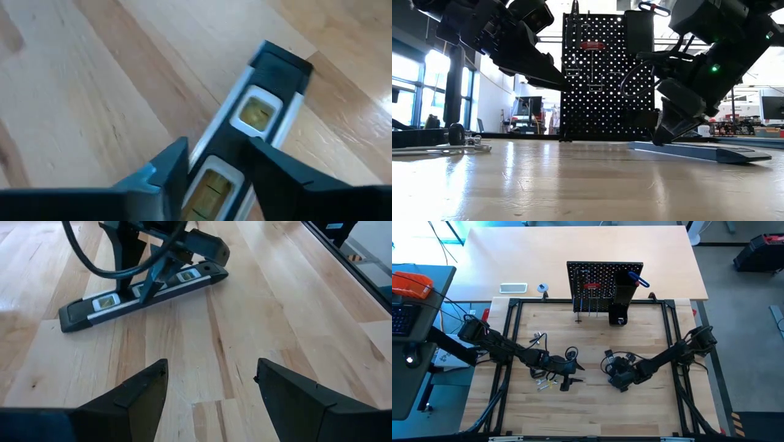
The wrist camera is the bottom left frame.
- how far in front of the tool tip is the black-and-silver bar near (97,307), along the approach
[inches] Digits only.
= 5.6
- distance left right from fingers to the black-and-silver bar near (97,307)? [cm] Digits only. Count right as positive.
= -13.4
